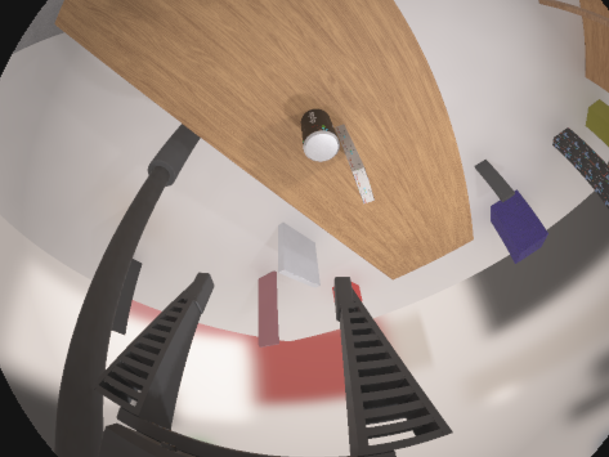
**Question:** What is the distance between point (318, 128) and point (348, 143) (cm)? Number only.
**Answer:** 7.7

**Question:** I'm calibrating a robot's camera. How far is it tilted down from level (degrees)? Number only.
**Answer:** 39

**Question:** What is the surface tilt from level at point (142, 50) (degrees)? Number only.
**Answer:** 0

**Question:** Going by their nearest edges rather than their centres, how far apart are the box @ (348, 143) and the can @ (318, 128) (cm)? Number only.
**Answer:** 1.4

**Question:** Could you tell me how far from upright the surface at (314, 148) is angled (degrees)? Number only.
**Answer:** 89

